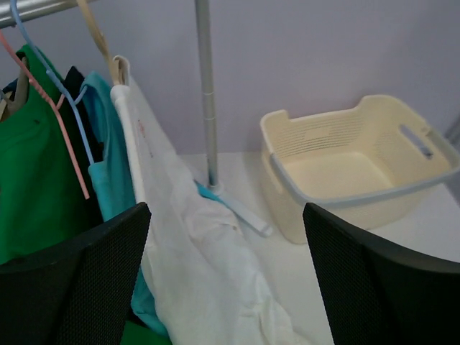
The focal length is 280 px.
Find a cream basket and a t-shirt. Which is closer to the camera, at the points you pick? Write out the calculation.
Cream basket: pixel (364, 162), depth ≈ 79.7 cm
T-shirt: pixel (42, 199), depth ≈ 24.3 cm
Compare the depths: 24.3 < 79.7
Closer: t-shirt
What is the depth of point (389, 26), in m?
0.573
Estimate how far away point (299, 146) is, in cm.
75.0
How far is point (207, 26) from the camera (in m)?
0.403
